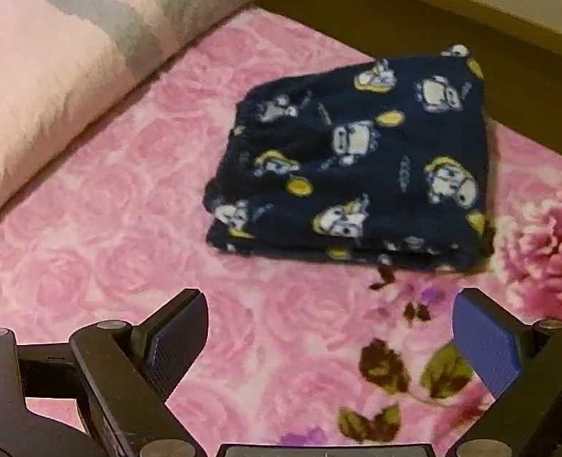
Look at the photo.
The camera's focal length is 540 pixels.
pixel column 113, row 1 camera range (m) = 0.87
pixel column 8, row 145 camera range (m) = 0.75
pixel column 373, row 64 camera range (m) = 0.67
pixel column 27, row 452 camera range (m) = 0.06
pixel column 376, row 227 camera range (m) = 0.55
